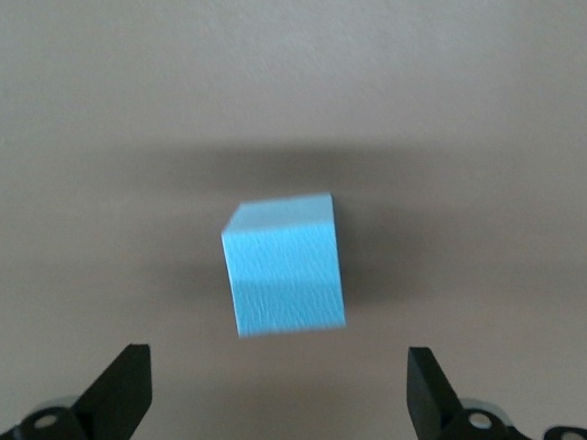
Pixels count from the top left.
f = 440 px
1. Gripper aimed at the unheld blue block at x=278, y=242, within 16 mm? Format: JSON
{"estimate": false}
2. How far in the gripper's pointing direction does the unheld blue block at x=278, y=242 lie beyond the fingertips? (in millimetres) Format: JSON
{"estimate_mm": 66}
